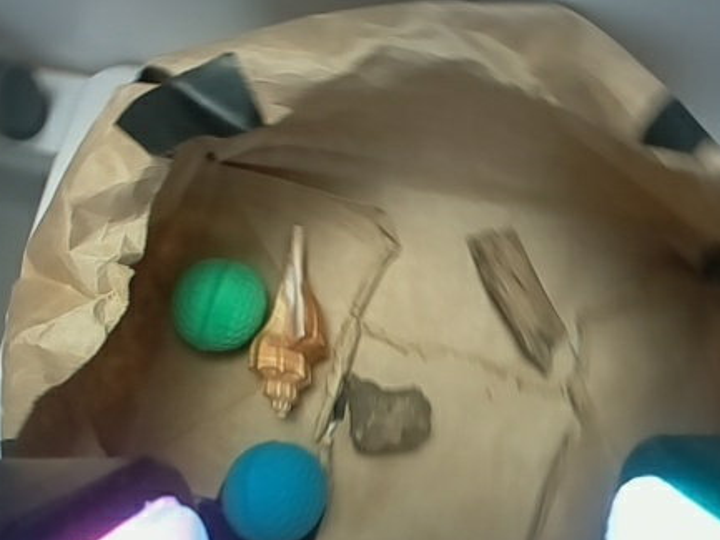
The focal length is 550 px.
A grasp on the green ball seen at (221, 306) requires a jaw opening of about 1.6 in.
The real-world distance between the tan spiral shell seen at (291, 341) and the green ball seen at (221, 306) is approximately 1.3 in.
The distance of the brown paper bag seen at (83, 250) from the teal-blue ball seen at (273, 494) is about 4.5 in.
The brown paper bag and the tan spiral shell differ in depth, and the closer of them is the brown paper bag.
